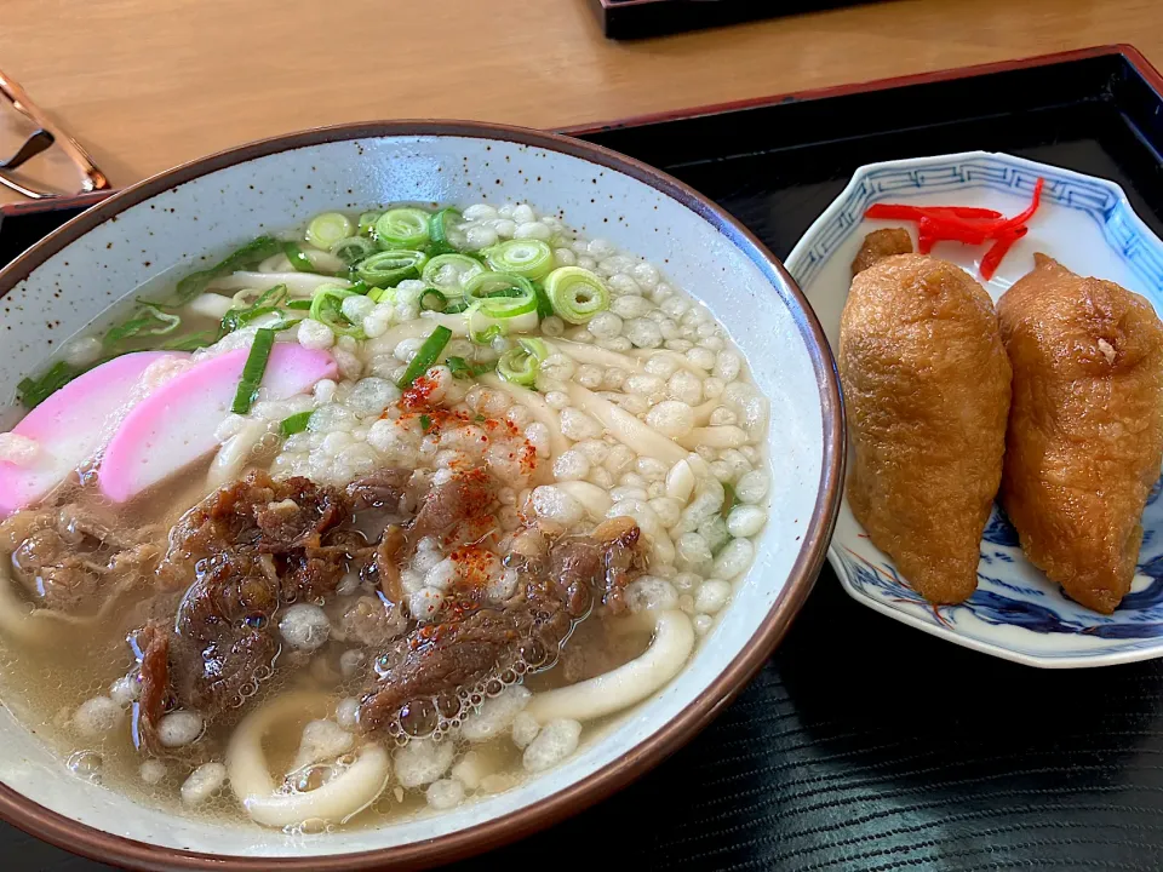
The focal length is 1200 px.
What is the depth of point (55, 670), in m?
0.259
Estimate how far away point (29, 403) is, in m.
0.299
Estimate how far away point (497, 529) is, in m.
0.280
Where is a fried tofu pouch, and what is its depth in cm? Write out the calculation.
Location: (924, 417)
Edges: (912, 254), (937, 601)
Apparent size = sqrt((937 - 912)**2 + (601 - 254)**2) = 348 px
True size ~ 8.5 cm
Depth = focal length * true size / apparent size = 1200 * 8.5 / 348 = 29.3 cm
